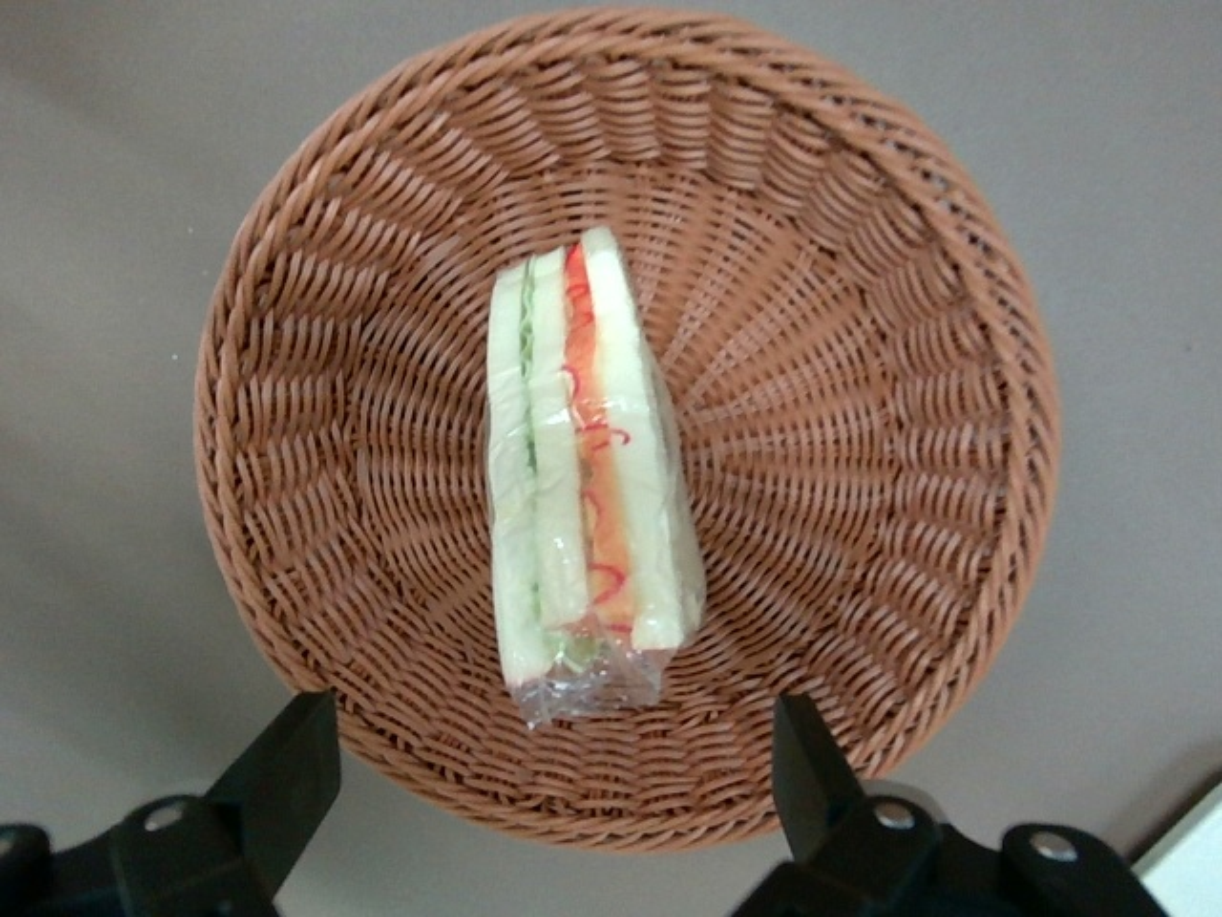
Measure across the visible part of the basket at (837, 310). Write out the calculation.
True size ≈ 28.8 cm
Opposite edges: (197, 429), (1056, 429)
Size in the image = 1056 − 197 = 859 px
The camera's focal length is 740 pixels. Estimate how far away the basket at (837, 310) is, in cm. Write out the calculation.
Depth = focal length × true size / size in the image = 740 × 28.8 / 859 = 24.8 cm
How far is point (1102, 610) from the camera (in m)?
0.304
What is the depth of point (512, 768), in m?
0.296
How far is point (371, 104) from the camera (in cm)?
22.9
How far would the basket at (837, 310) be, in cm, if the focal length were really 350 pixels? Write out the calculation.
Depth = focal length × true size / size in the image = 350 × 28.8 / 859 = 11.7 cm
